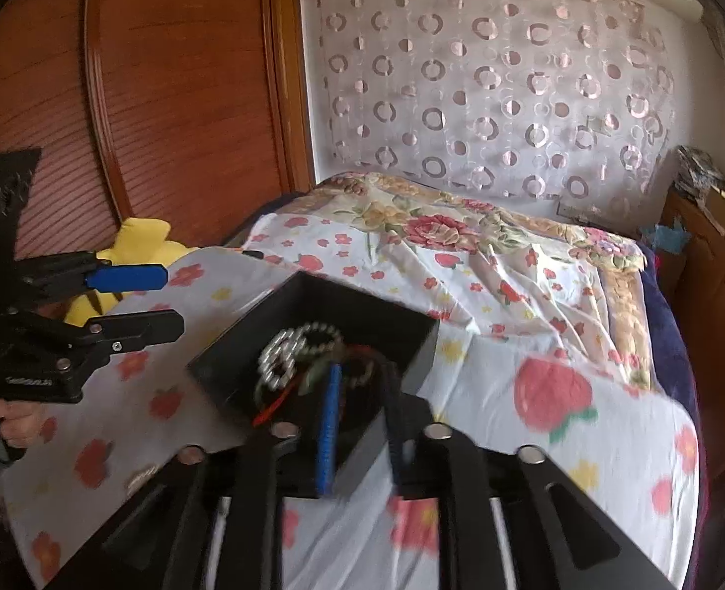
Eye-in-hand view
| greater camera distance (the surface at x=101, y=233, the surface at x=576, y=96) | the surface at x=576, y=96 |
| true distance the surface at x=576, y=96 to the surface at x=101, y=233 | 219 cm |
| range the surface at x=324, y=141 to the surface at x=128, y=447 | 224 cm |
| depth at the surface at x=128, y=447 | 18 cm |
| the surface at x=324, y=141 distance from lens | 203 cm |
